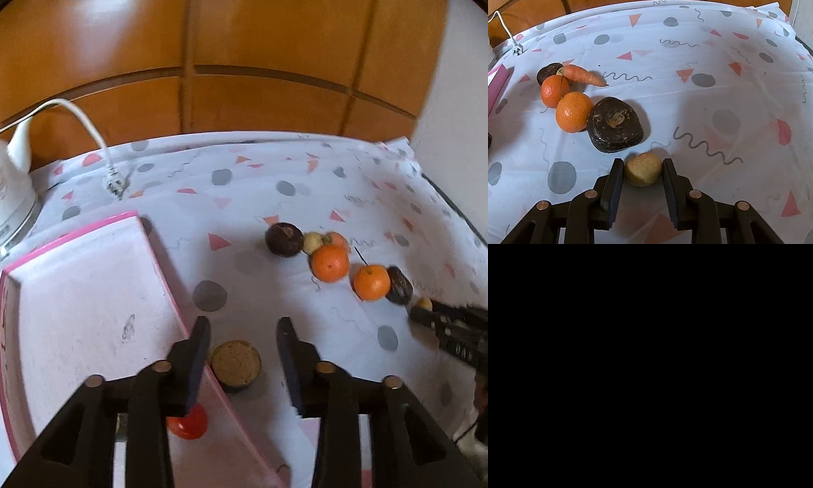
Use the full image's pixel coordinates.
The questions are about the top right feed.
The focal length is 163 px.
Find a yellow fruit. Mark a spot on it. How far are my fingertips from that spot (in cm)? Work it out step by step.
Where the fingertips would meet: at (643, 164), depth ≈ 12.9 cm
Yellow fruit: at (643, 172), depth ≈ 10.9 cm
Ahead = object depth - fingertip depth = 10.9 - 12.9 = -2.0 cm
Right of the fingertips ≈ 0.0 cm
Down from the fingertips ≈ 0.0 cm
Straight-line distance = √(ahead² + right² + down²) = √((-2.0)² + 0.0² + 0.0²) = 2.0 cm
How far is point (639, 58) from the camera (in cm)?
22.9
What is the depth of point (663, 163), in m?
0.114
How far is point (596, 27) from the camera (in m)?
0.284
